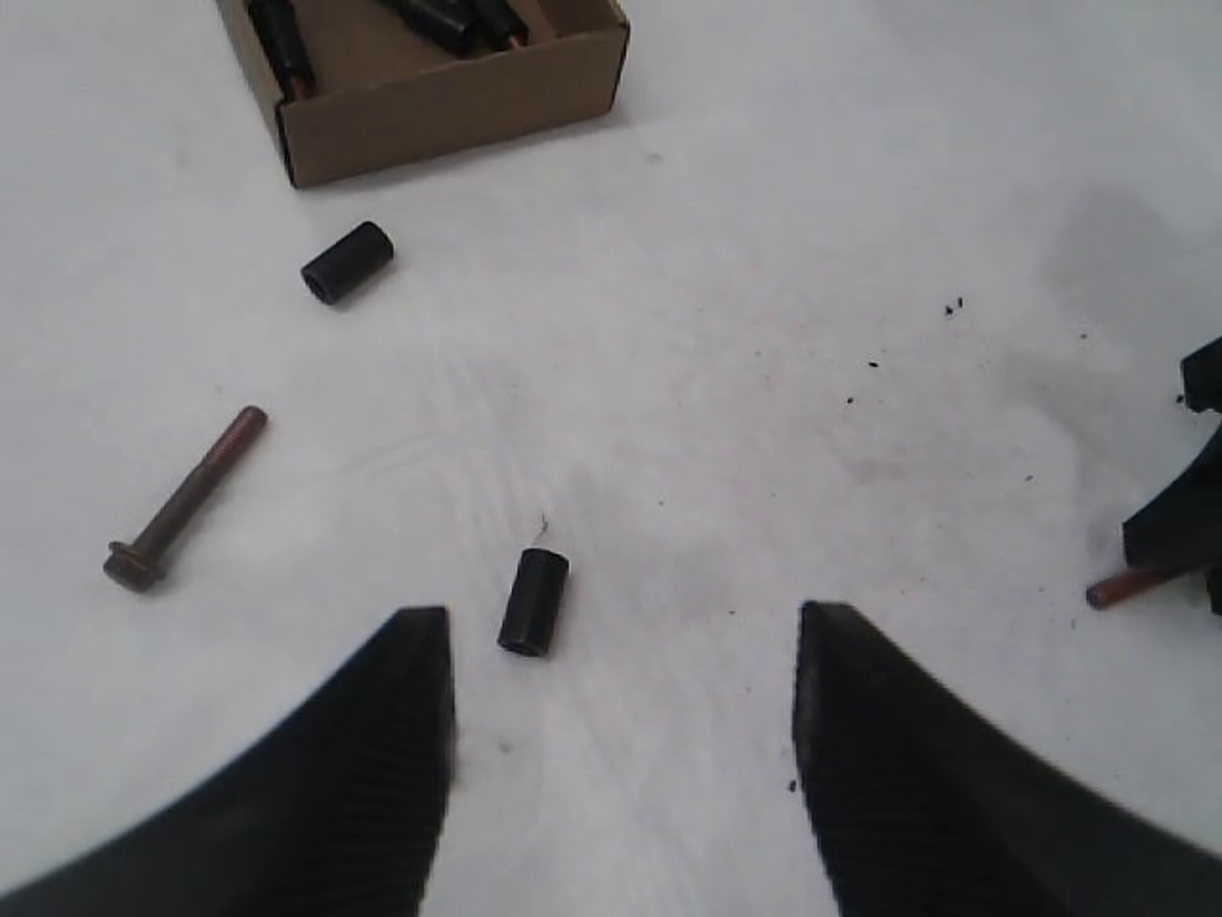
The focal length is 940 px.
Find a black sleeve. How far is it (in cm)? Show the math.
Position in the image: (535, 600)
Edges: (521, 653), (547, 549)
Size in pixels = sqrt((547 - 521)^2 + (653 - 549)^2) = 107 px
Physical size ≈ 3.6 cm
Distance = focal length * physical size / size in pixels = 940 * 3.6 / 107 = 31.6 cm
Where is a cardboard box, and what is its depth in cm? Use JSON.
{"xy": [449, 94], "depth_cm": 38.0}
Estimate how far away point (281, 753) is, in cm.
8.3
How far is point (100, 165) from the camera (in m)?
0.38
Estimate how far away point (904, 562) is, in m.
0.36
